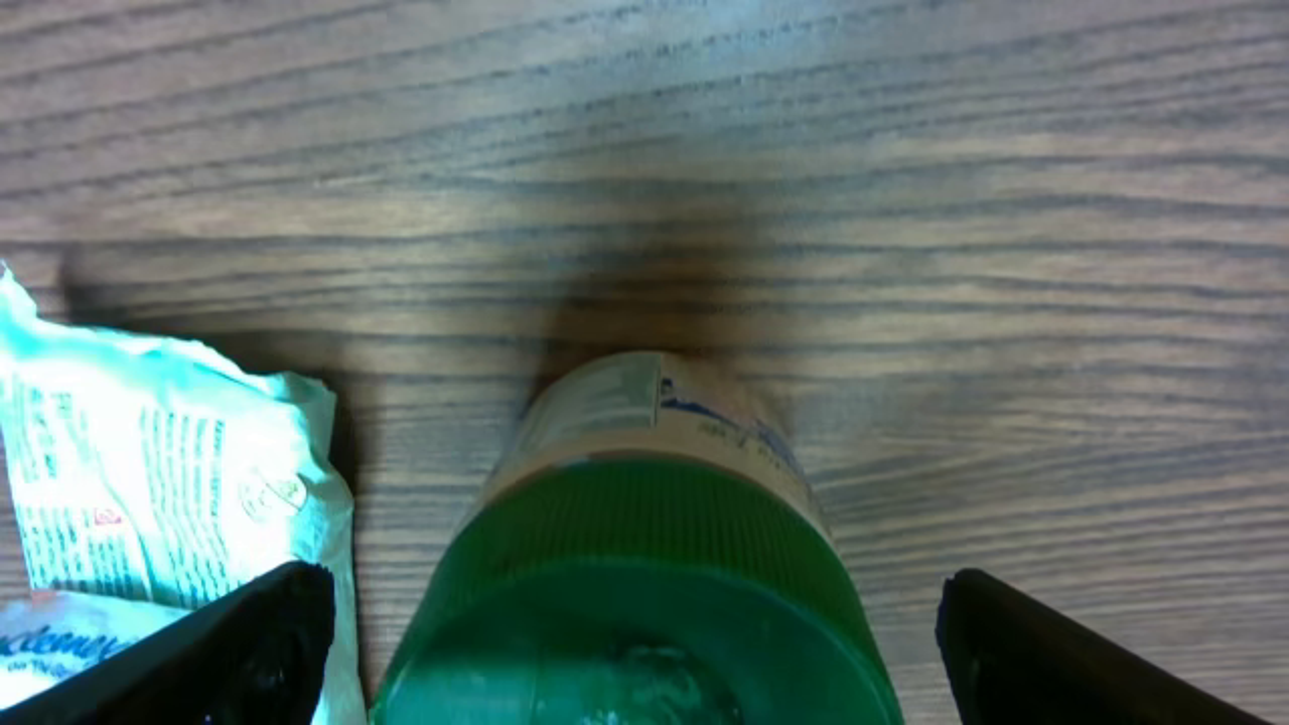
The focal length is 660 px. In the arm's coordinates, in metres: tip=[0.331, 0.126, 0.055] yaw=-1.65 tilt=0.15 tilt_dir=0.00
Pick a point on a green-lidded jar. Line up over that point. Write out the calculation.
Green-lidded jar: pixel (641, 603)
Where the gripper would land: (637, 599)
Gap right in the picture: about 0.001 m
Gap up in the picture: about 0.014 m
Picture right, in the arm's axes = (cos(yaw), sin(yaw)) = (cos(-1.65), sin(-1.65)) = (-0.079, -0.997)
Picture up, in the arm's axes = (-sin(yaw), cos(yaw)) = (0.997, -0.079)
Move = gap right * picture right + gap up * picture up = 0.001 * (-0.079, -0.997) + 0.014 * (0.997, -0.079) = (0.014, -0.002) m
Target = tip + move = (0.331, 0.126) + (0.014, -0.002) = (0.345, 0.124) m
Length of the move = sqrt(0.014^2 + (-0.002)^2) = 0.014 m
Lined up before the move (within 0.02 m)? 0.014 < 0.02, so yes
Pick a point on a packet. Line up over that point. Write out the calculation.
Packet: pixel (176, 484)
Where the gripper would land: (637, 599)
Gap right in the picture: about -0.094 m
Gap up in the picture: about -0.001 m
Picture right, in the arm's axes = (cos(yaw), sin(yaw)) = (cos(-1.65), sin(-1.65)) = (-0.079, -0.997)
Picture up, in the arm's axes = (-sin(yaw), cos(yaw)) = (0.997, -0.079)
Move = gap right * picture right + gap up * picture up = -0.094 * (-0.079, -0.997) + (-0.001) * (0.997, -0.079) = (0.006, 0.094) m
Target = tip + move = (0.331, 0.126) + (0.006, 0.094) = (0.337, 0.220) m
Length of the move = sqrt(0.006^2 + 0.094^2) = 0.094 m
Lined up before the move (within 0.02 m)? 0.094 >= 0.02, so no
